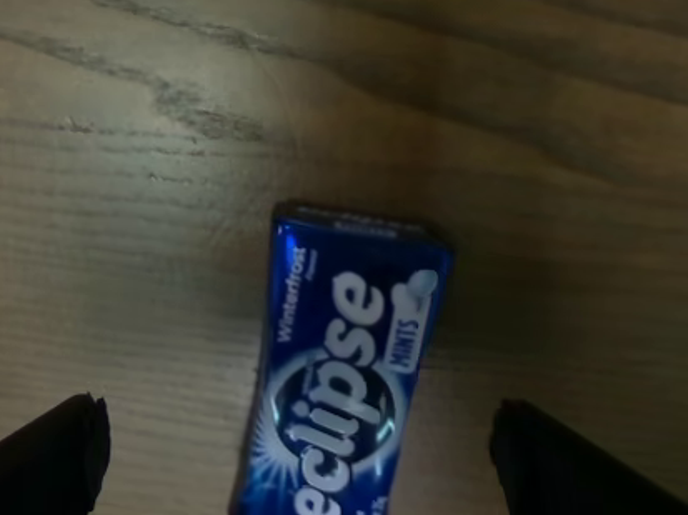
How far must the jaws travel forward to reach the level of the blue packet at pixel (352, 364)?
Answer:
1.4 centimeters
